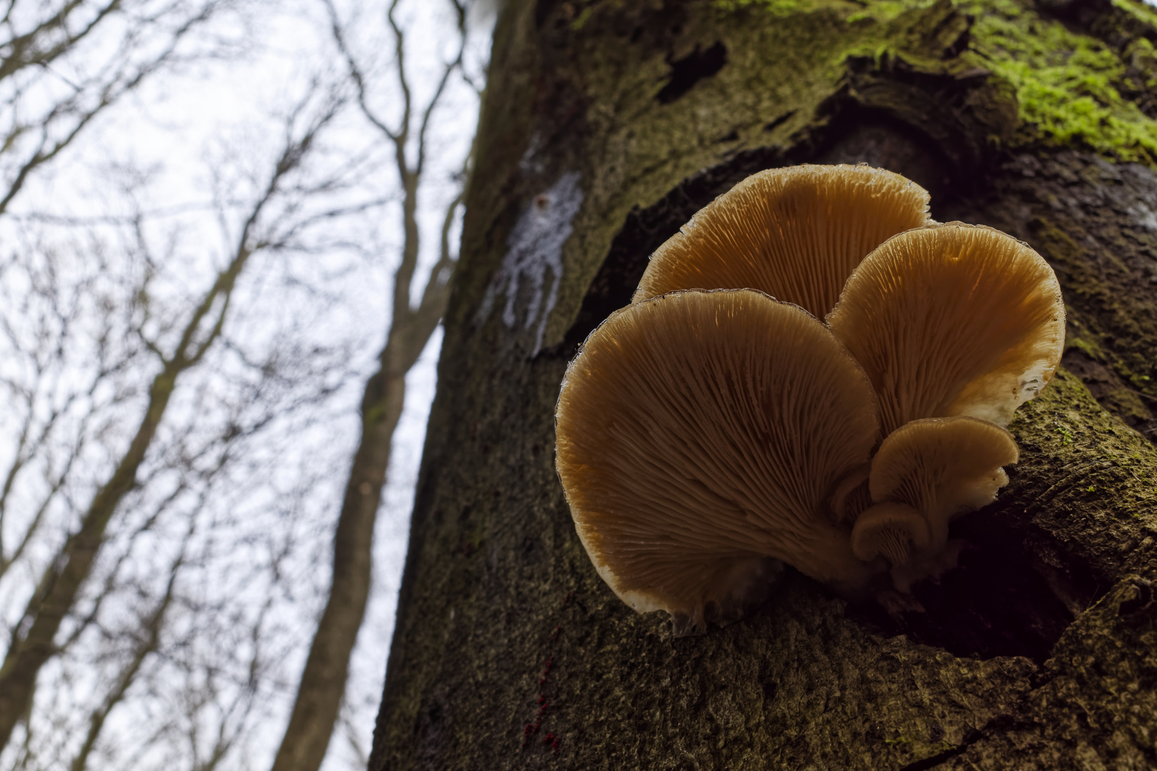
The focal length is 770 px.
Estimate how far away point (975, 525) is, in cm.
21.5
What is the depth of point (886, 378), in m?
0.227
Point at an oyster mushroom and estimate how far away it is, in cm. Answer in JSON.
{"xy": [710, 450], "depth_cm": 21.8}
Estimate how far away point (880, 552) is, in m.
0.213
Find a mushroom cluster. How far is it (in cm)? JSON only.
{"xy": [802, 393], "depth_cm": 20.7}
